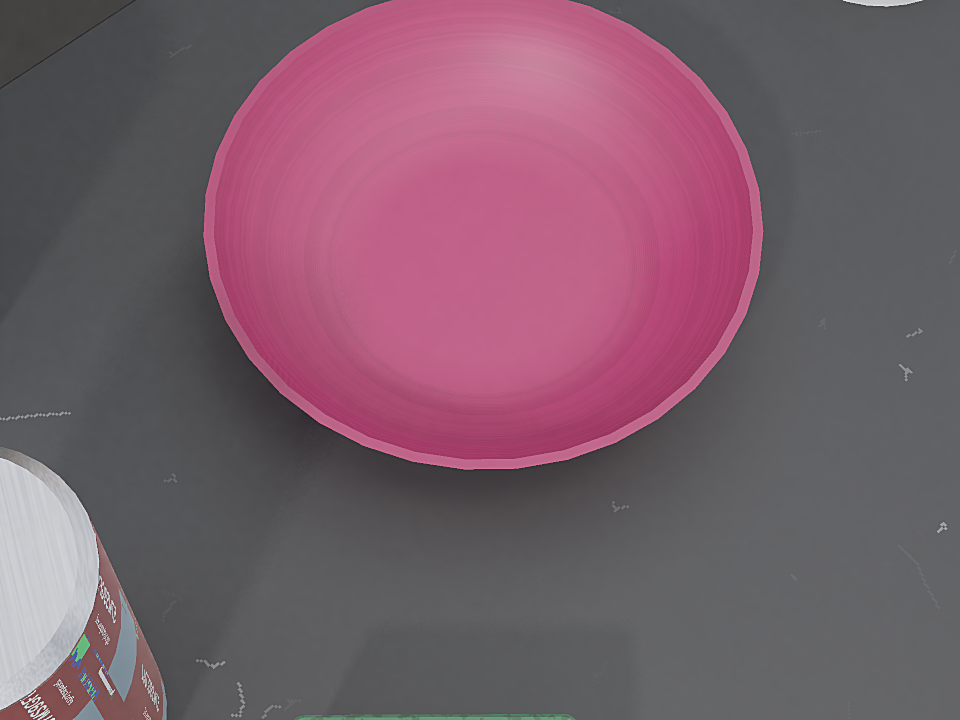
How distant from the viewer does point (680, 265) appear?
22.56 inches

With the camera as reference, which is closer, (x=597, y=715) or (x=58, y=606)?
(x=58, y=606)

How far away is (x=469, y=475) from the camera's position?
554mm

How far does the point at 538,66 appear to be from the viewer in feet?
1.97

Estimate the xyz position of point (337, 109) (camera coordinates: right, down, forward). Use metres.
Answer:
(-0.045, -0.079, 0.591)

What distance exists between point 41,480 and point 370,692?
14.1 centimetres

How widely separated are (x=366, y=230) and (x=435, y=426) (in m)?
0.08

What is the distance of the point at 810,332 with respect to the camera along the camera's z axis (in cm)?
57.8

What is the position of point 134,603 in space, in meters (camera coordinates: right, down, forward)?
(-0.099, 0.070, 0.535)

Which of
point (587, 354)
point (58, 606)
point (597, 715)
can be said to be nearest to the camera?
point (58, 606)

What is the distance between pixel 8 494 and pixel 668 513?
0.21m

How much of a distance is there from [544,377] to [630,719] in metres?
0.11

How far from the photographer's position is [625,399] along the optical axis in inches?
21.50

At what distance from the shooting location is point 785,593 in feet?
1.77

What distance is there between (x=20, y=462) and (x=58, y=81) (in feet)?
0.74

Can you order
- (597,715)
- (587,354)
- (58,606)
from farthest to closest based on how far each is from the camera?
(587,354) > (597,715) > (58,606)

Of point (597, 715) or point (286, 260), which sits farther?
point (286, 260)

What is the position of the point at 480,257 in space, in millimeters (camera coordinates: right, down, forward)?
(0, -32, 583)

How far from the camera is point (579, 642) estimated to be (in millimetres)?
532

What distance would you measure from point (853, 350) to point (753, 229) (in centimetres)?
5.3

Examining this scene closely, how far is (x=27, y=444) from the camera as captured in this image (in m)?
0.56

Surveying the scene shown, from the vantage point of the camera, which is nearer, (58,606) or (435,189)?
(58,606)

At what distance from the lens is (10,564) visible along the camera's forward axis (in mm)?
411
